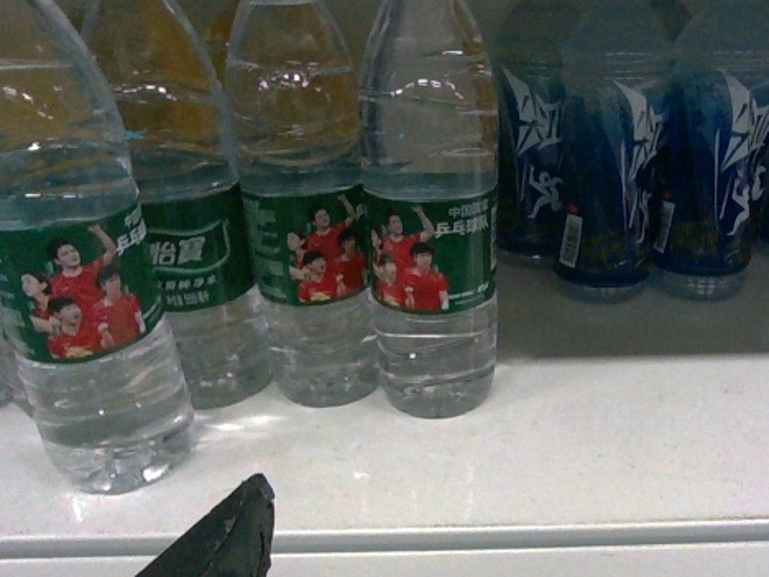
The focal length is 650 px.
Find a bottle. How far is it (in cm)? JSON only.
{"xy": [428, 92], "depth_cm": 26.9}
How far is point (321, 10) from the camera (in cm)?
27.7
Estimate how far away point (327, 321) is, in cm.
32.5
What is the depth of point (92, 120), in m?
0.23
